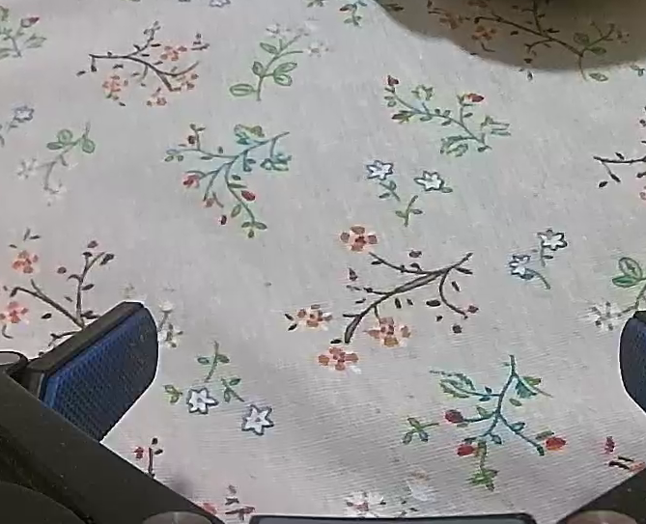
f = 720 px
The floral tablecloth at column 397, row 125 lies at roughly 266 millimeters from the camera.
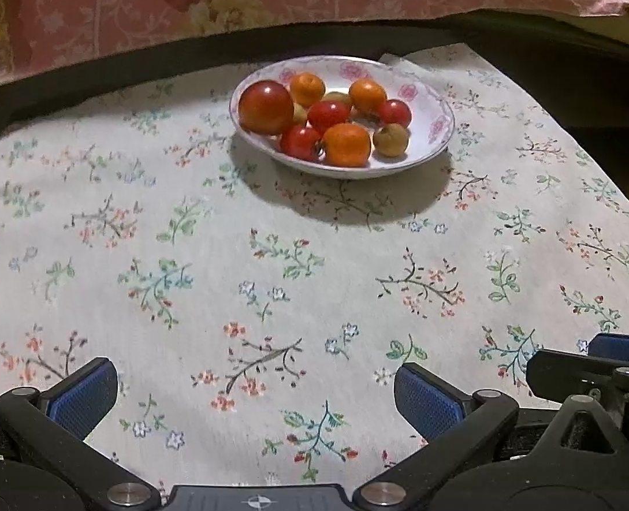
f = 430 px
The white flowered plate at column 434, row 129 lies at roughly 339 millimeters from the camera.
